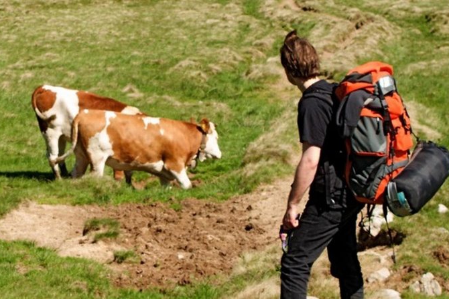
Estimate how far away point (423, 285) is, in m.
9.977
